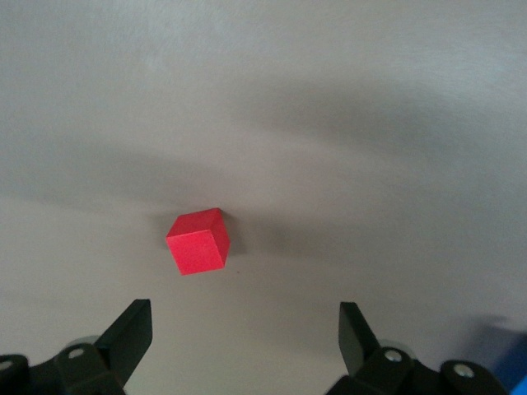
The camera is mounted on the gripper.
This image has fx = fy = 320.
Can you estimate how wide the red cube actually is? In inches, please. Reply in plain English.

Around 1.7 inches, I'd say.

